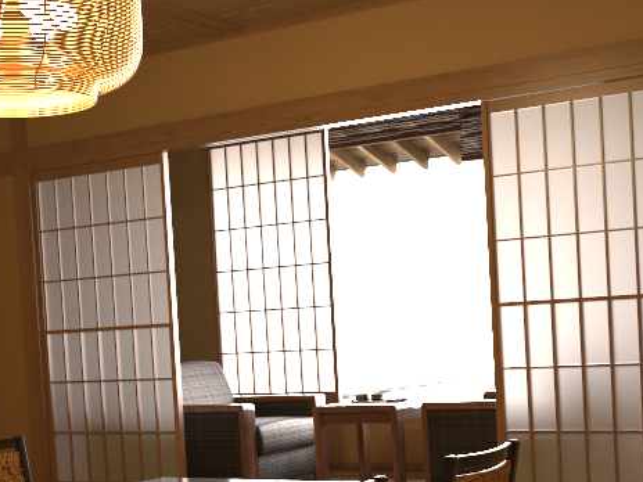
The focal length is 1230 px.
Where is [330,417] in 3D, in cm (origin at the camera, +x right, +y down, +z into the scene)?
(5, 98, 680)

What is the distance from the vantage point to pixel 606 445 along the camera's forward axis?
25.4 ft

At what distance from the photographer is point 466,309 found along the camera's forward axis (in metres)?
14.3

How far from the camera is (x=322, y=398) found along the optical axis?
24.7 feet

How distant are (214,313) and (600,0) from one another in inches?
160

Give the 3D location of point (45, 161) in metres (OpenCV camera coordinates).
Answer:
(-1.59, -0.45, 7.21)

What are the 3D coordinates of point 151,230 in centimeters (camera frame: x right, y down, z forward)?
(-145, -8, 1058)

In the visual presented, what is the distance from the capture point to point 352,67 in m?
6.11

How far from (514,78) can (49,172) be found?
9.67ft

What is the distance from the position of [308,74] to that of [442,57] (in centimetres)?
75

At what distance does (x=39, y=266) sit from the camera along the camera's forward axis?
7247 millimetres

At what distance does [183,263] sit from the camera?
8.80 metres

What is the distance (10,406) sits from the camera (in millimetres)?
7338

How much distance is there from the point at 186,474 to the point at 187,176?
2.75 m

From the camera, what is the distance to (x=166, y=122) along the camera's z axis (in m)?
6.73

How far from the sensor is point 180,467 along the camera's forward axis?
665cm

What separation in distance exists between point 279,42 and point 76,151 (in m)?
1.46
